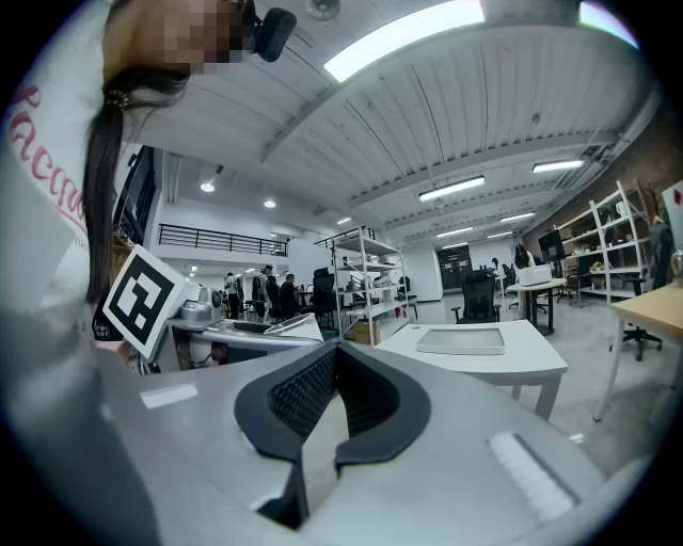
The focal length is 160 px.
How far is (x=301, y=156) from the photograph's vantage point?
145.7cm

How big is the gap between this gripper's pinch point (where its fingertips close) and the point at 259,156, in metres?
1.853

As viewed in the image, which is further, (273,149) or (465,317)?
(465,317)

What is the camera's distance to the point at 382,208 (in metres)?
2.890

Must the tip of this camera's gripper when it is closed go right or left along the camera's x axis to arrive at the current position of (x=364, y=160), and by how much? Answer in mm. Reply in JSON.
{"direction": "right", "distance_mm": 254}

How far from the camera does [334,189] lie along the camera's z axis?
2159mm

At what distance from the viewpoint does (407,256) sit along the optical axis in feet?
16.143

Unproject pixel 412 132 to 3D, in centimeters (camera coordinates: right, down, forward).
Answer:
(66.7, -130.3, 119.4)

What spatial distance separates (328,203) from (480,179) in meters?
2.039

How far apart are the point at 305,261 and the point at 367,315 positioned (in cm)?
489.2

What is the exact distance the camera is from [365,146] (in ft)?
4.625

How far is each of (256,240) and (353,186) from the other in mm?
4972

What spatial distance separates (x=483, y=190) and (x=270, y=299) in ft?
13.378

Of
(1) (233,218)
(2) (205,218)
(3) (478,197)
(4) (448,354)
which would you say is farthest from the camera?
(1) (233,218)

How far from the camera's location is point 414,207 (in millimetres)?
2892

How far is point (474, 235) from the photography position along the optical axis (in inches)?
152.10

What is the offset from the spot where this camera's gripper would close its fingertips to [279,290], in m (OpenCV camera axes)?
(-0.998, 0.294, 2.321)

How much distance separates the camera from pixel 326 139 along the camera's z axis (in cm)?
127.8

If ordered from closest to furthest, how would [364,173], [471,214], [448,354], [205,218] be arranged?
[448,354] < [364,173] < [471,214] < [205,218]

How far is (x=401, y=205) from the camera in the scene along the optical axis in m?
2.792

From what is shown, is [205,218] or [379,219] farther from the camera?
[205,218]

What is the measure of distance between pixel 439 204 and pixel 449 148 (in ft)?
3.071

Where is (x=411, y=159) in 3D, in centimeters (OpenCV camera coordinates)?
(81.0, -129.2, 159.9)

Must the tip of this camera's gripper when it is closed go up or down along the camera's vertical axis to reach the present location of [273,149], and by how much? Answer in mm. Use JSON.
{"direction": "up", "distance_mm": 1098}

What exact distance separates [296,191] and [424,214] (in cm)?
261.8

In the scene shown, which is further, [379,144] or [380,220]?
[380,220]

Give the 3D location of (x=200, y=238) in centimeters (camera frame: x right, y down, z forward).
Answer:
(-461.4, -98.4, 415.2)
